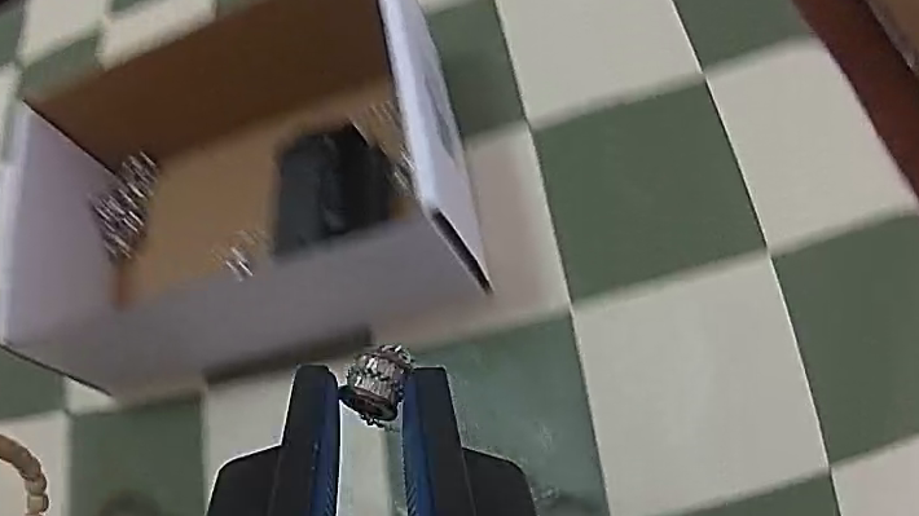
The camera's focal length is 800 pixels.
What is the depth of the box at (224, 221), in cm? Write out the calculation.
Physical span ≈ 13.9 cm
Endpoints: (155, 47), (279, 359)
Span in pixels = √((279 − 155)² + (359 − 47)²) = 336 px
Depth = focal length × physical span / span in pixels = 800 × 13.9 / 336 = 33.1 cm
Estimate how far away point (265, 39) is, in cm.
32.3
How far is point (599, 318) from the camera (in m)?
0.267
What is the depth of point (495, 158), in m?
0.312
